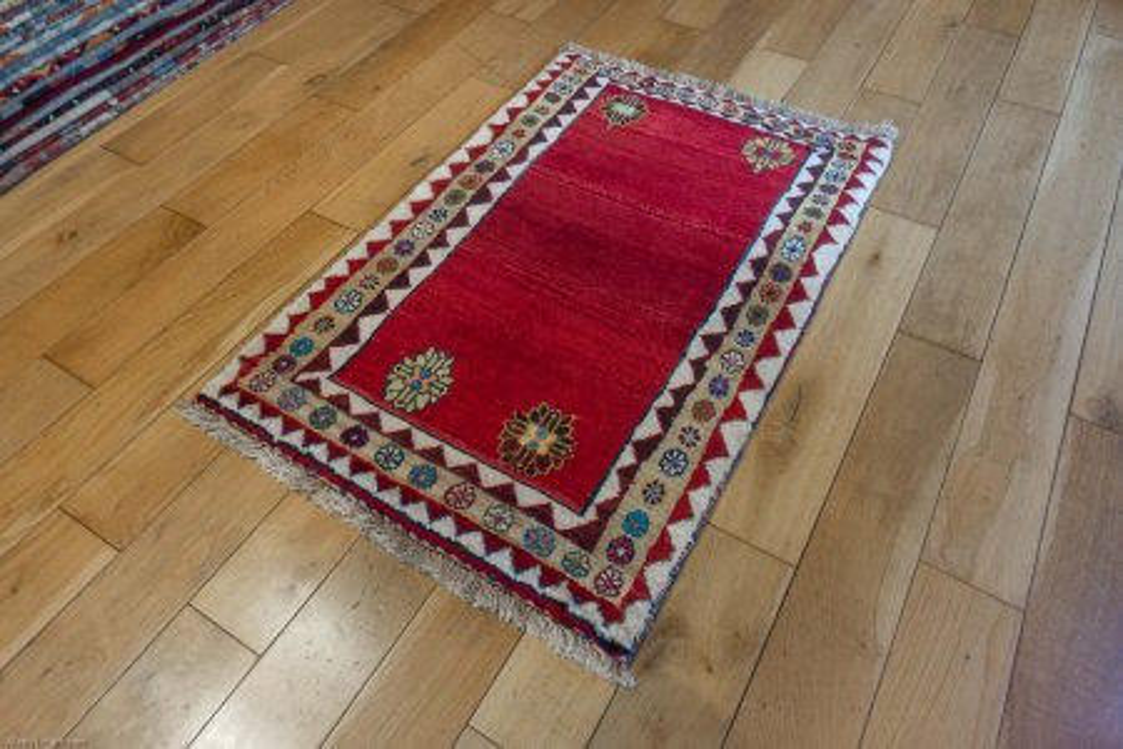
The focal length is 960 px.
From the camera, how far is pixel (517, 66)? Measure in feet.
Answer:
Its depth is about 6.8 feet.
What's the 3D distance pixel (1079, 320) to the white fringe tassel at (413, 548)? Measure in feet.
Answer:
Straight line: 3.8 feet.
Please report the distance between the lens and the white fringe tassel at (413, 548). Measure in feet.
Answer:
Roughly 4.6 feet.
What's the camera's distance to pixel (1079, 320)? Measure in feet.
Answer:
That's 5.2 feet.
Depth reading at pixel (165, 275)? Measure in feet.
Answer:
About 5.6 feet.
